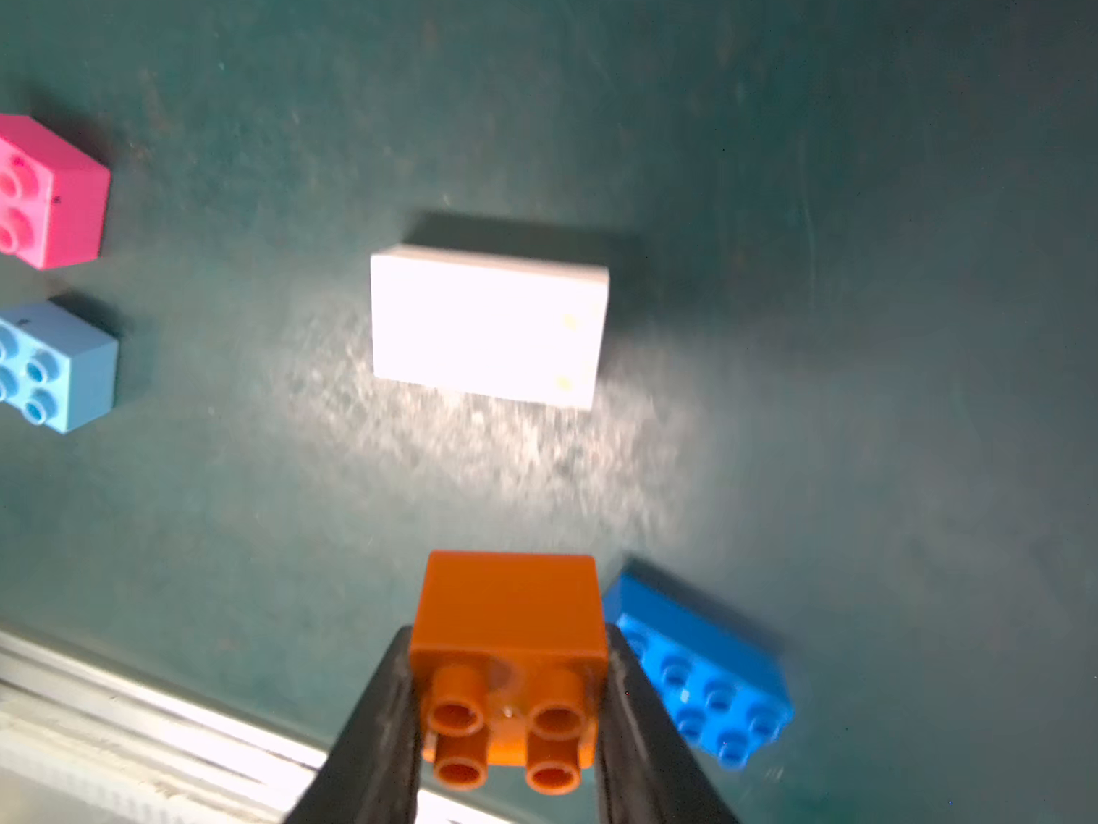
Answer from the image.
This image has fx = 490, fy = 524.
Assuming the lens faces south, is the blue brick near 51,360 west or east of the orange brick near 509,650?
east
From the camera's perspective, is 'to the left of the orange brick near 509,650' a wrong description of where the blue brick near 51,360 is?
no
Would the lens need a longer focus distance for the orange brick near 509,650 than for the blue brick near 51,360?
no
